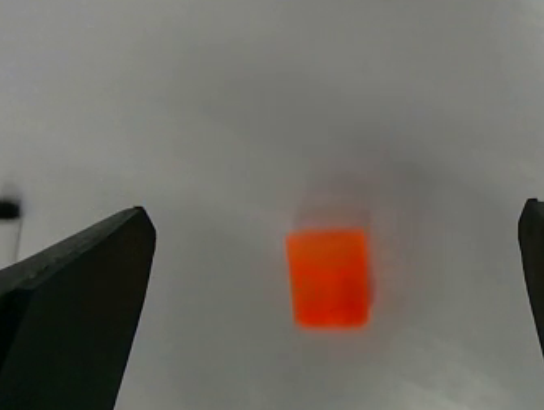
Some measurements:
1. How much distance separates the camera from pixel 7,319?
I'd say 0.097 m.
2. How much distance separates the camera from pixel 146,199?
I'd say 0.247 m.
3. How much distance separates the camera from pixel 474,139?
I'd say 0.204 m.
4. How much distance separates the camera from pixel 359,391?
I'd say 0.231 m.
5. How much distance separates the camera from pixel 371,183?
I'd say 0.218 m.
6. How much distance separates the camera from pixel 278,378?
I'd say 0.241 m.
